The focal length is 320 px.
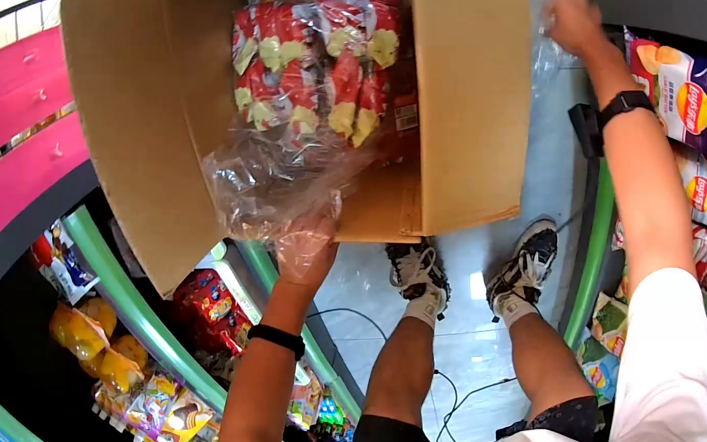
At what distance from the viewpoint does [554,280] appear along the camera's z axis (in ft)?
2.45

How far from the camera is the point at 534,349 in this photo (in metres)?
0.46

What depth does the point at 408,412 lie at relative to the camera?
1.350 ft

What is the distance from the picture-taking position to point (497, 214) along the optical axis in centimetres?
42.8

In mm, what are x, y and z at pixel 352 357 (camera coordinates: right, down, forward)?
(-9, 528, 1141)

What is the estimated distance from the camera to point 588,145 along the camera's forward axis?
0.978 feet

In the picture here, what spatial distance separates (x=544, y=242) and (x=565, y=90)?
36.1 cm

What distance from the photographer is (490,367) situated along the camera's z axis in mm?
1032

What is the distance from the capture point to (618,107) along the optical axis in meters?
0.23

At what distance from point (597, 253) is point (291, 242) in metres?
0.63

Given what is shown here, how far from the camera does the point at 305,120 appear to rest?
472mm

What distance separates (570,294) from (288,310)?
82.3 centimetres

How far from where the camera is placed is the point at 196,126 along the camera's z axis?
1.349 ft

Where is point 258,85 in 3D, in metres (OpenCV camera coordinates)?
(-0.159, -0.225, 0.473)

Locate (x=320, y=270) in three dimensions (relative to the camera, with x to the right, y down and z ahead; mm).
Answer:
(-48, 71, 456)

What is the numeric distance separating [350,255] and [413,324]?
115.4 cm

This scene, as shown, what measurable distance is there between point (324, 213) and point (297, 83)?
20.2cm

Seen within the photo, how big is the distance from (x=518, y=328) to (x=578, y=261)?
1.062 feet
